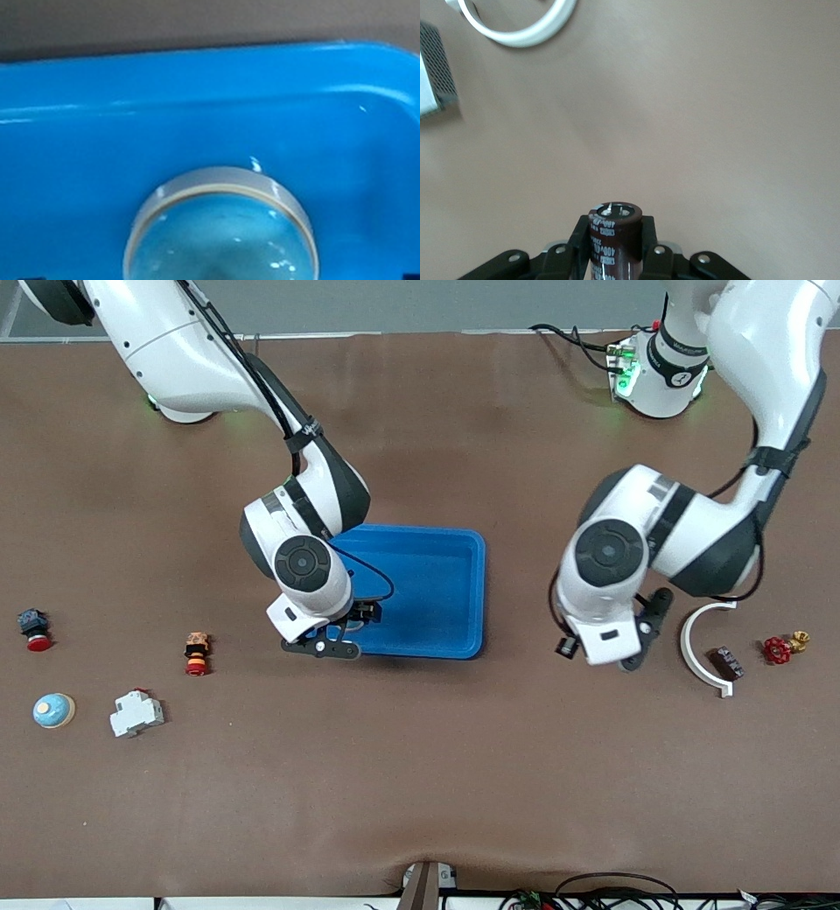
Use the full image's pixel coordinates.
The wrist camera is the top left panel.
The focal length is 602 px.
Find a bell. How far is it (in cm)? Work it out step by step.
Pixel: (222, 270)
Edges: (123, 271), (318, 271)
Apparent span = 318 − 123 = 195 px
True span ≈ 6.1 cm
Depth = focal length × true span / apparent span = 602 × 6.1 / 195 = 18.8 cm
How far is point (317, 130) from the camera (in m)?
0.20
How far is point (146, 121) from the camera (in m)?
0.20
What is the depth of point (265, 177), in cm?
20.2
